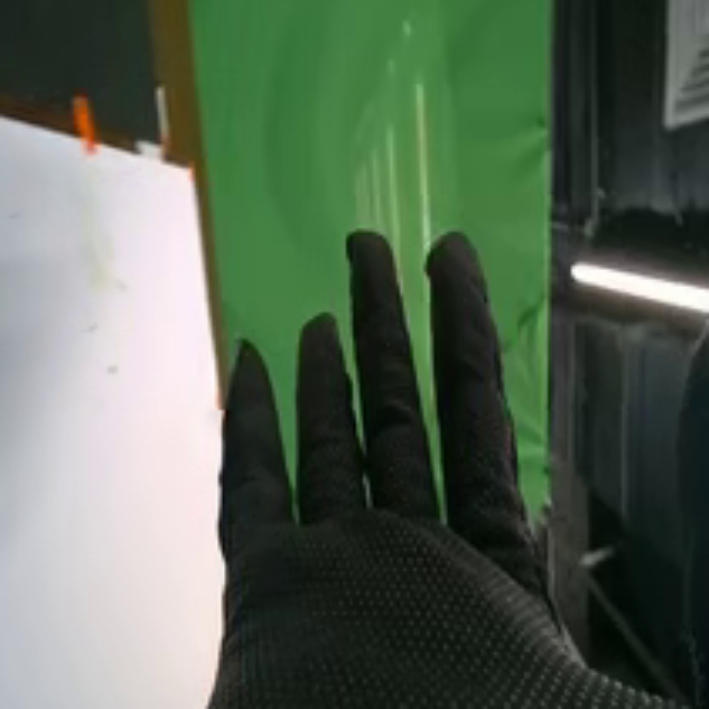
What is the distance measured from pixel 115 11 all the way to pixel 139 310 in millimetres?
129

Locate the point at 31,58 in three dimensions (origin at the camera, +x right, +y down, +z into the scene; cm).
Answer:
(-17.0, -8.8, 20.1)

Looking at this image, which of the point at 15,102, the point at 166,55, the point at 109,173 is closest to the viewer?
the point at 15,102

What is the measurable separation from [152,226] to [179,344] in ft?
0.219

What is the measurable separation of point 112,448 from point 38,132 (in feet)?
0.362

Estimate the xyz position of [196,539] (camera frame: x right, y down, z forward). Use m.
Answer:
(-0.152, 0.100, 0.365)

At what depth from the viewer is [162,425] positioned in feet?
1.034

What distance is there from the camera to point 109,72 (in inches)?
10.75

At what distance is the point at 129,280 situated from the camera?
10.95 inches

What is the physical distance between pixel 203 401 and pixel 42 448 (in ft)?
0.708

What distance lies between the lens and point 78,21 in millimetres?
242

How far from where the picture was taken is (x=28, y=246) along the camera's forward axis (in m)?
0.190

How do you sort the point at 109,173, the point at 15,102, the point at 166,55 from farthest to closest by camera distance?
the point at 166,55
the point at 109,173
the point at 15,102

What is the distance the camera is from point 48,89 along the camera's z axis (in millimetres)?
211

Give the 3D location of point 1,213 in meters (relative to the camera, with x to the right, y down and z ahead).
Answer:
(-0.163, -0.037, 0.176)

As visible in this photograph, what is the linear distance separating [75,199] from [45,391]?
0.070 metres

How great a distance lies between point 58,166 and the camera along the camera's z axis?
21.4 centimetres

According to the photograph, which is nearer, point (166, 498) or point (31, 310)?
point (31, 310)

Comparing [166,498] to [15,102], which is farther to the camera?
[166,498]

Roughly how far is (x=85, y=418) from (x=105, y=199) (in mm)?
86

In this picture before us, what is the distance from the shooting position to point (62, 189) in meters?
0.216

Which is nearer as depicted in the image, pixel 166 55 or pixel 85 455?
pixel 85 455

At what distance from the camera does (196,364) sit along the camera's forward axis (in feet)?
1.300
